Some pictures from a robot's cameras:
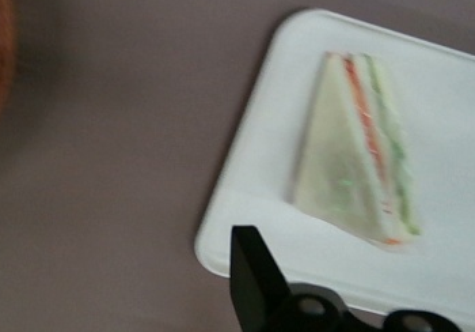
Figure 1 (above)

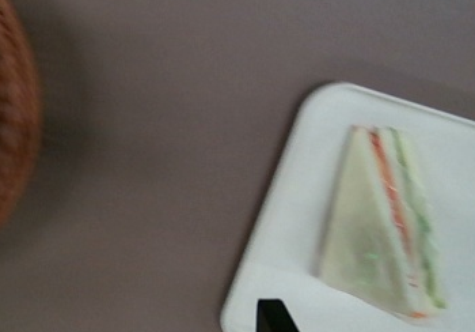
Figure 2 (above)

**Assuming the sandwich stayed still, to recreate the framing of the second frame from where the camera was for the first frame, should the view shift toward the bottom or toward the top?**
Toward the top

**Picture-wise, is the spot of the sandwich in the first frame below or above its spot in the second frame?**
Above

